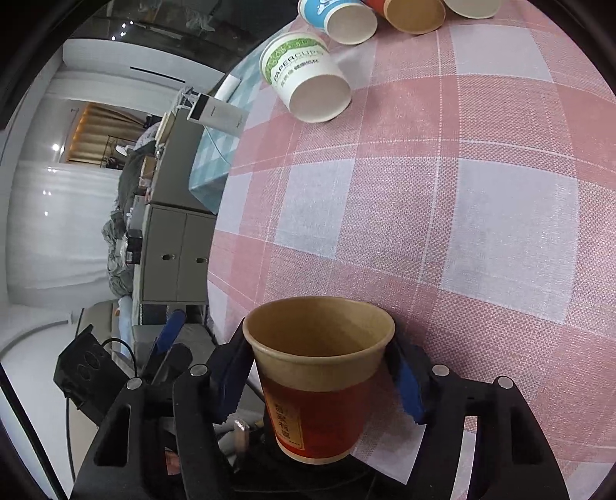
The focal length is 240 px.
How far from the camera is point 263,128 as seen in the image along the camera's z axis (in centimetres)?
25.9

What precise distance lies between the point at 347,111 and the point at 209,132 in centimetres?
79.6

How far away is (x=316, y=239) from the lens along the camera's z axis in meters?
0.180

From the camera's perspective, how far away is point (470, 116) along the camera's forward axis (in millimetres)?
101

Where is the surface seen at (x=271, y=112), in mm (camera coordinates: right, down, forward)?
(-58, -195, 252)

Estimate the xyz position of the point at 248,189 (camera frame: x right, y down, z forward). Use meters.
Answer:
(-0.082, -0.089, 0.261)

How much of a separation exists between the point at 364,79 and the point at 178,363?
27.8 centimetres

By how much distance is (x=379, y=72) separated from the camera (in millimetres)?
147

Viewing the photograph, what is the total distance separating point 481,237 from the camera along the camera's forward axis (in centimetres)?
10.1

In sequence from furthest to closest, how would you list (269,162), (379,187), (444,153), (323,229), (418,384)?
1. (269,162)
2. (323,229)
3. (379,187)
4. (444,153)
5. (418,384)

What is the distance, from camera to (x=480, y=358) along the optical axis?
0.094 meters

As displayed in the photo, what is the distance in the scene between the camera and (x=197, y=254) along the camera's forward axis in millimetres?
1005

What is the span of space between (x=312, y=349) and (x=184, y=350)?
0.312ft

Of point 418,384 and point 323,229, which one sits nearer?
point 418,384

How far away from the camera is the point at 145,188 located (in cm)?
86.0

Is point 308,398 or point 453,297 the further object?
point 453,297

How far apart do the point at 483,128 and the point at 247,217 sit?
0.239 metres
